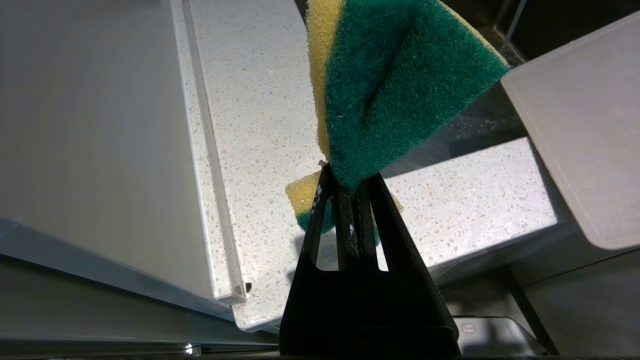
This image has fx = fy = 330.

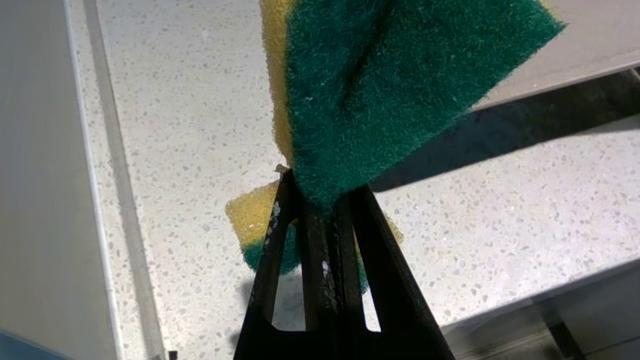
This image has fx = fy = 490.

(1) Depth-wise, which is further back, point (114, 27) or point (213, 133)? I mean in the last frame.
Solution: point (114, 27)
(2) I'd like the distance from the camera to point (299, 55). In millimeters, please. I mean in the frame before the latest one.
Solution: 449 millimeters
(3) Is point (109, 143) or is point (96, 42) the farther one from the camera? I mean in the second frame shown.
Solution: point (96, 42)
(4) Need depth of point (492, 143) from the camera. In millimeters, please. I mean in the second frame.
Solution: 387 millimeters
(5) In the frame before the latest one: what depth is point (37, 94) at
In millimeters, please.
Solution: 149 millimeters
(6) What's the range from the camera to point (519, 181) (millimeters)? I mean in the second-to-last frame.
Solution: 345 millimeters
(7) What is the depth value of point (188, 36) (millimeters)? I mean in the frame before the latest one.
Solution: 425 millimeters
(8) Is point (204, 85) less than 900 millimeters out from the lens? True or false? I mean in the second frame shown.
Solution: true
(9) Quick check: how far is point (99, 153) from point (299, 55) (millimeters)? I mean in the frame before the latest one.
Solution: 326 millimeters
